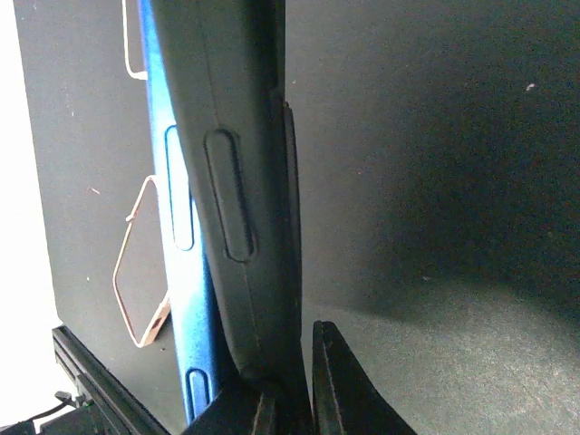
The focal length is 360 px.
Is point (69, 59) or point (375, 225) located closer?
point (375, 225)

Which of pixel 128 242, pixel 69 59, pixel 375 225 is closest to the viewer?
pixel 375 225

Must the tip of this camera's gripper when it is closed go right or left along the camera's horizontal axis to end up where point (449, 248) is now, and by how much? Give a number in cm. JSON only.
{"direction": "right", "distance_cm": 5.0}

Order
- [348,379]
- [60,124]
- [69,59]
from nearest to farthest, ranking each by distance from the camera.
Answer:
[348,379] → [69,59] → [60,124]

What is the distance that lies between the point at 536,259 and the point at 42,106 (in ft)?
2.053

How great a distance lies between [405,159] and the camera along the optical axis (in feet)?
0.397

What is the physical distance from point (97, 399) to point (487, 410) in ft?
1.569

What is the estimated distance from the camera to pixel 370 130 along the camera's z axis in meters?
0.129

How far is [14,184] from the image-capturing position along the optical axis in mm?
635

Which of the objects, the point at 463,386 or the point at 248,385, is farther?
the point at 463,386

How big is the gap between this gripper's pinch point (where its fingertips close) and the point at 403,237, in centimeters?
5.6

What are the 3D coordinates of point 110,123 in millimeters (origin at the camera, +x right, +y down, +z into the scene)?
(-160, -86, 319)

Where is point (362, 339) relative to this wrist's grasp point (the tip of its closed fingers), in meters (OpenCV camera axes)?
(0.028, 0.016, 0.049)

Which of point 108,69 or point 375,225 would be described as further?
point 108,69

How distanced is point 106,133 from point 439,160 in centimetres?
31.4

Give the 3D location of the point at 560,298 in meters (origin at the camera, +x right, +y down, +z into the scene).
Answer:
(0.074, 0.021, 0.094)

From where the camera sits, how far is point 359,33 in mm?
127

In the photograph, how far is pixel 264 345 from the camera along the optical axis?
5.6 cm

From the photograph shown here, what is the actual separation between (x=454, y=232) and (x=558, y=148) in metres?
0.036

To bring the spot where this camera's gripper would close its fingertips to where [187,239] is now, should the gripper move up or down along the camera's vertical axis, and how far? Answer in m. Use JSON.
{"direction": "up", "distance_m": 0.030}

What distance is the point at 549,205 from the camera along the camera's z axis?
93mm

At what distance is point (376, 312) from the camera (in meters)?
0.137

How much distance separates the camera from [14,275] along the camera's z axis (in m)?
0.641

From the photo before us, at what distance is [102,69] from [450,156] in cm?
32.0

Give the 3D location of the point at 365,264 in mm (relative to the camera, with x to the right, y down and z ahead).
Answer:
(31, 18, 138)

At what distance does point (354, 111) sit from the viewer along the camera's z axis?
13.3 cm

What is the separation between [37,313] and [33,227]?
165 millimetres
